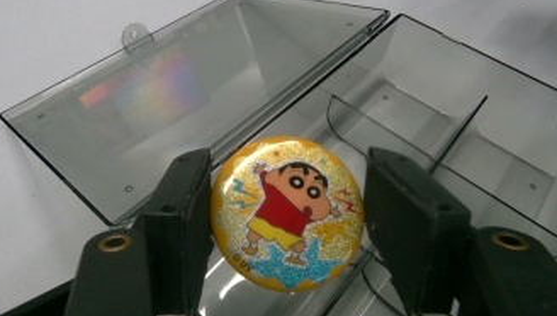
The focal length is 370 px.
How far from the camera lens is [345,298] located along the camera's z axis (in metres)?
0.155

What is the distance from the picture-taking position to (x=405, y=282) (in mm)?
77

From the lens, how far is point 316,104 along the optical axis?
0.183 m

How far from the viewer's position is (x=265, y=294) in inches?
5.97

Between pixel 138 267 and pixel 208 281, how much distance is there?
9.9 cm

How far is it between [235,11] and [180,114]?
10.6 centimetres

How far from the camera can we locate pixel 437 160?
7.95 inches

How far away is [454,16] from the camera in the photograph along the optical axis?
0.291 metres

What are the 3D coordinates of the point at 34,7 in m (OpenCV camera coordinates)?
(-0.171, -0.106, 0.245)

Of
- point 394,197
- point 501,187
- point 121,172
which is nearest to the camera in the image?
point 394,197

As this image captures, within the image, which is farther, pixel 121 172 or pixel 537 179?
pixel 537 179

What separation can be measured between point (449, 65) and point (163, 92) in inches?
6.28

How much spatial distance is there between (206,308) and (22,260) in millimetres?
81

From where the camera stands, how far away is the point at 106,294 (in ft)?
0.174

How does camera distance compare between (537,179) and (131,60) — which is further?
(131,60)

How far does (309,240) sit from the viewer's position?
0.287ft

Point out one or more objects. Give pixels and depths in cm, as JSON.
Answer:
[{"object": "round cartoon badge", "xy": [286, 211], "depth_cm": 8.8}]

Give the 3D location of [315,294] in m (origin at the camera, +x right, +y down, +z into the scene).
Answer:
(0.015, 0.057, 0.154)
